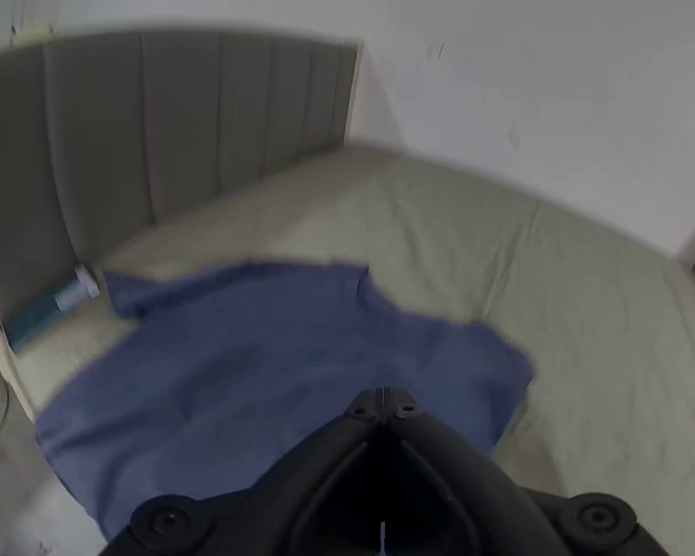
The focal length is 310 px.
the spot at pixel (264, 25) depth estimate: 977 mm
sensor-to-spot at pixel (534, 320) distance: 401 mm
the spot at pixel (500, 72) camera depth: 768 mm
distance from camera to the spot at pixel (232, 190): 597 mm
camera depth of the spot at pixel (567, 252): 588 mm
